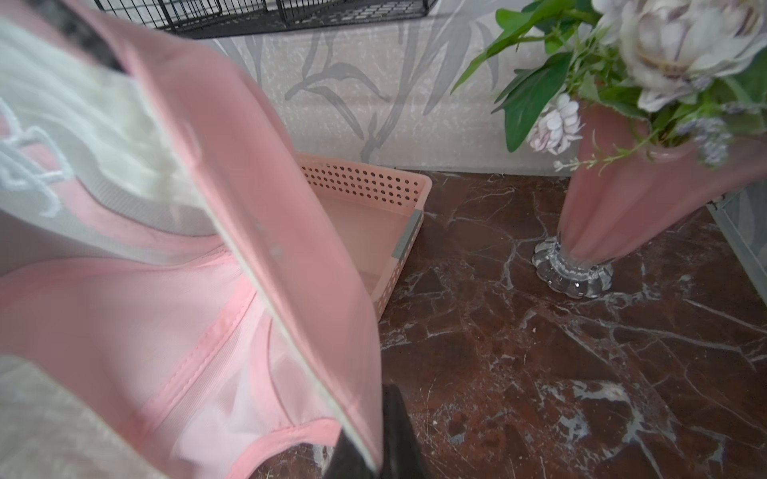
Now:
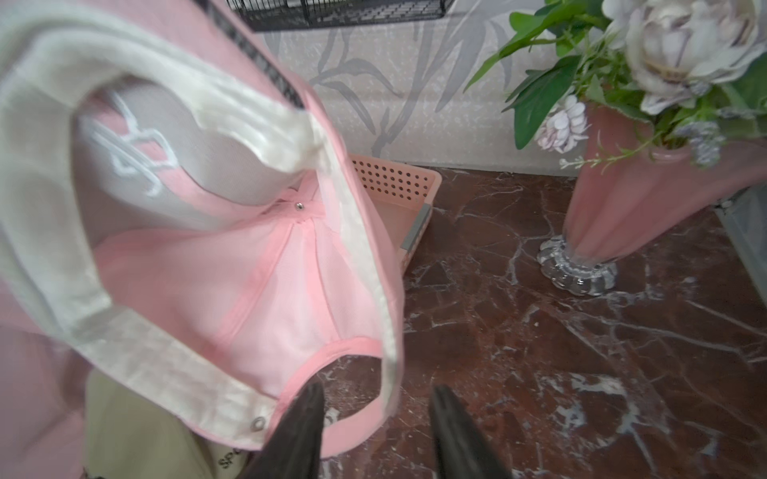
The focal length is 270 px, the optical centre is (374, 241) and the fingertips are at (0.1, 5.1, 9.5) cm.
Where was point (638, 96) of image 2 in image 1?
[635, 93]
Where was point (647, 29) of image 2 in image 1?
[642, 21]
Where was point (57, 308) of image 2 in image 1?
out of view
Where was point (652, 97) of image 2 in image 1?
[650, 93]
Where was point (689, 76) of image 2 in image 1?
[690, 69]
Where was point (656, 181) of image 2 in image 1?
[654, 180]
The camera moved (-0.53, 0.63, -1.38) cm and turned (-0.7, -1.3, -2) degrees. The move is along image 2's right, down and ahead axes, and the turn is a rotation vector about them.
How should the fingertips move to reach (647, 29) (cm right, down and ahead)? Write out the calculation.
In image 1: (642, 21)
Lens distortion: small
Without the rotation = (642, 21) rotated by (0.7, 1.3, 2) degrees = (665, 20)
Parallax in x = 665 - 647 = 18 px
Pixels from centre = 665 - 374 = 291 px
Depth = (focal length * move right - pixels from centre * move ahead) / parallax = (270 * (-0.53) - 291 * (-1.38)) / 18 = (-143.1 - (-401.58)) / 18 = 258.48 / 18 = 14.4 cm
Right of the camera: about 14.6 cm
Down from the camera: about -10.6 cm
Offset = (right, down, depth) - fingertips = (14.6, -10.6, 14.4) - (0.1, 5.1, 9.5) = (14.5, -15.7, 4.9) cm
If I closed now, would that point be between the fingertips? no
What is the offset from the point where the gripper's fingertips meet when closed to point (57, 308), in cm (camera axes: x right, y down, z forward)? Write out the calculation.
In image 1: out of view, so can't triangulate
Depth by eye: about 12.4 cm
Right of the camera: about -14.6 cm
Down from the camera: about 2.9 cm
Offset = (right, down, depth) - fingertips = (-14.6, 2.9, 12.4) - (0.1, 5.1, 9.5) = (-14.7, -2.2, 2.9) cm
If I closed now, would that point be between the fingertips? no
